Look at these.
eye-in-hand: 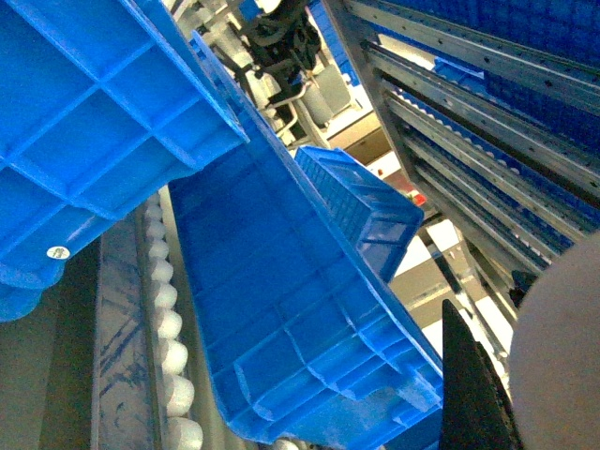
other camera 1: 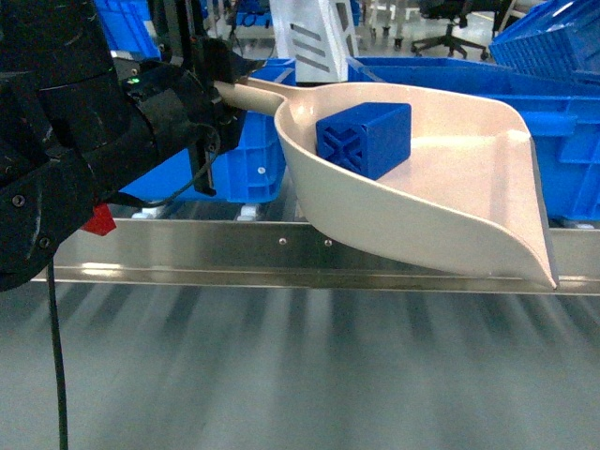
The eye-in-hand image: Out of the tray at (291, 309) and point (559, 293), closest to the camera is point (559, 293).
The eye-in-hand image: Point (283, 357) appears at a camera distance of 29.0 cm.
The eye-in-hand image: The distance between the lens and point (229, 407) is 28.7 cm.
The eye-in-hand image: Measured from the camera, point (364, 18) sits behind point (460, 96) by 18.2 cm.
